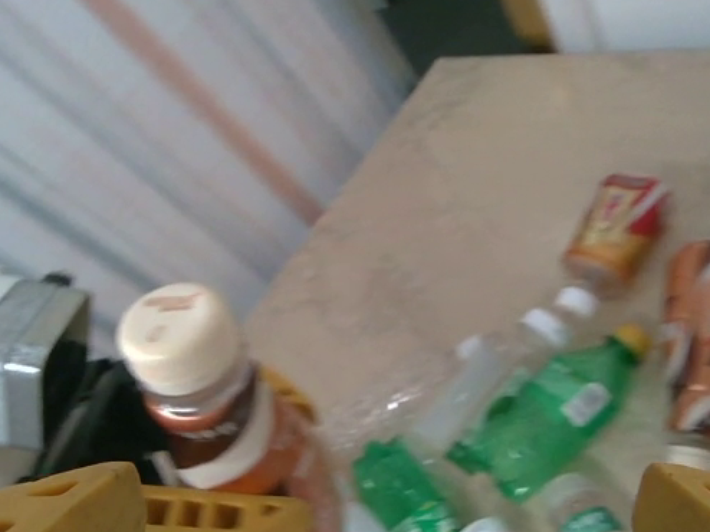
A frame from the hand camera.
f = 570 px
To measure how far the white cap @ (178, 335) is from the gripper, holding the tape's zero end at the white cap @ (178, 335), which way would the tape run as seen from the camera, left or right?
Answer:
right
Suppose the robot spins its wrist half a turn around the camera's viewing axis. Would the green bottle @ (536, 429) then appear right or left of the white cap @ (178, 335)?
Answer:
left
If the green bottle @ (536, 429) and the white cap @ (178, 335) were slid sideways until both sat on one line of sight from the camera, which would be hidden behind the other, the white cap @ (178, 335) or the green bottle @ (536, 429)?
Answer:
the green bottle
Counting everything to the gripper's right as seen by the camera, is the green bottle @ (536, 429) one of the things counted?
Answer:
yes
Would a stick that only spans the distance from the camera to the green bottle @ (536, 429) be long enough to touch the white cap @ (178, 335) from the camera?
Answer:
yes
